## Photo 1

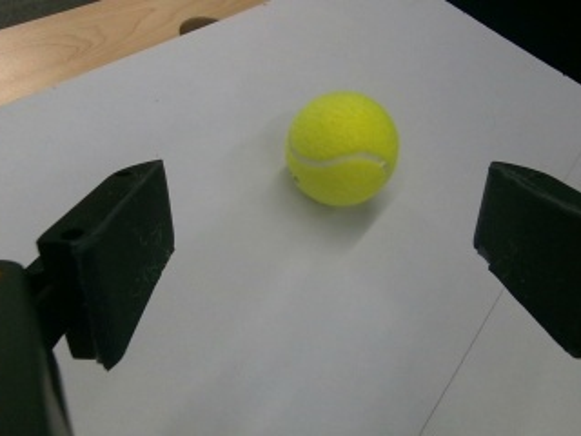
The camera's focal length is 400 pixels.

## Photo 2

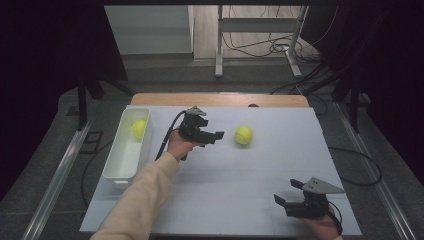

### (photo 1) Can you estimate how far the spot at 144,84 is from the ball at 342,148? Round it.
16 centimetres

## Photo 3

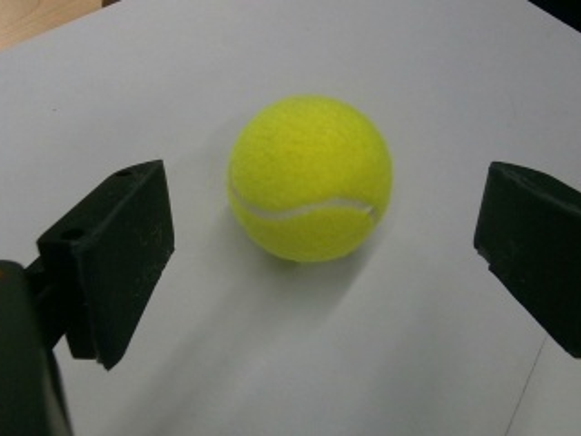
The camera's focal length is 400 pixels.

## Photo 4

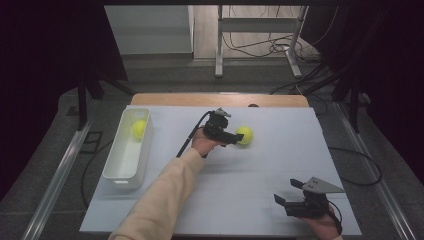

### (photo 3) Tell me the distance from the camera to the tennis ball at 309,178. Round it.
13 centimetres

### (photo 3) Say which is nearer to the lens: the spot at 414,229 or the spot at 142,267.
The spot at 142,267

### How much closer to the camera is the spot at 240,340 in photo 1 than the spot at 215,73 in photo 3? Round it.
3 centimetres

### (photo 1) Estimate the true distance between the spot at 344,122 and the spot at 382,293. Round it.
10 centimetres

